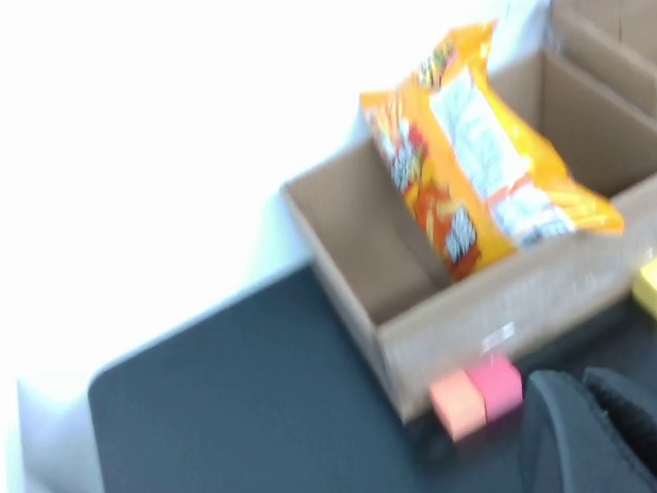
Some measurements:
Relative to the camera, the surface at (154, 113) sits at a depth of 0.59 meters.
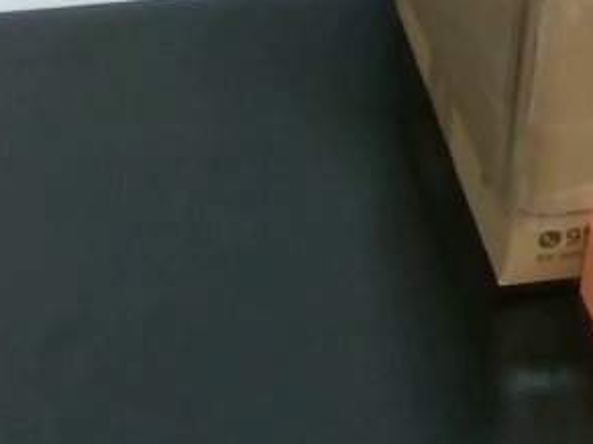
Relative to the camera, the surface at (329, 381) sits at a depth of 0.43 meters.
